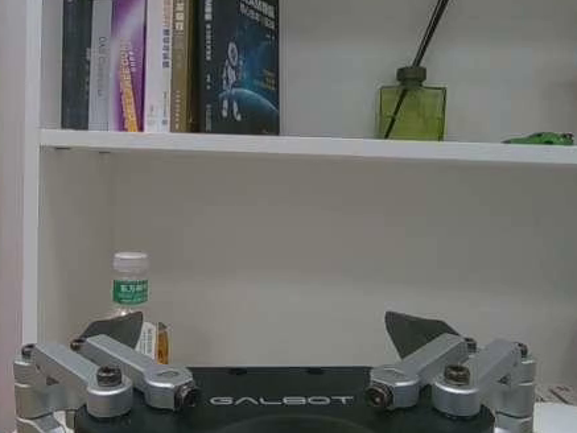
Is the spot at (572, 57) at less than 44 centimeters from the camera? No.
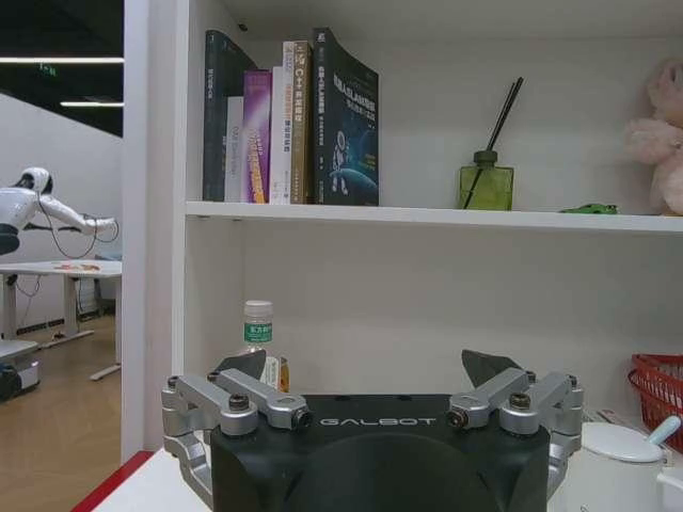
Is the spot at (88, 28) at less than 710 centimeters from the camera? Yes.
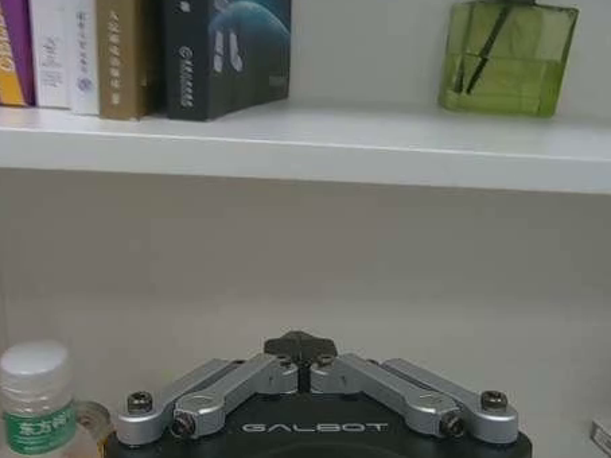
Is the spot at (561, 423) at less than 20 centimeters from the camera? No.
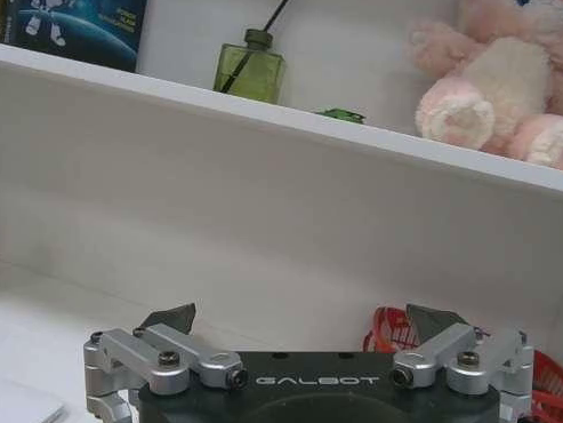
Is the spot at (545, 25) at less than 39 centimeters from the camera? No.
